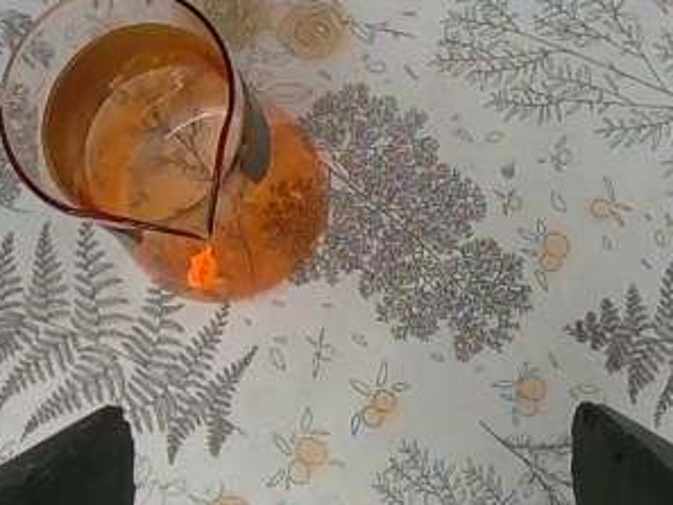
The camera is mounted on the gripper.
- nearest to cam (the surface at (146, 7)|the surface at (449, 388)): The surface at (146, 7).
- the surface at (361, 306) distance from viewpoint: 37.4 centimeters.
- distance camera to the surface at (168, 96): 36.6 centimeters.
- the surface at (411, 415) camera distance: 36.3 centimeters.
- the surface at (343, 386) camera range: 36.9 centimeters.
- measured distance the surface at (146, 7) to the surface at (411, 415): 18.8 centimeters.
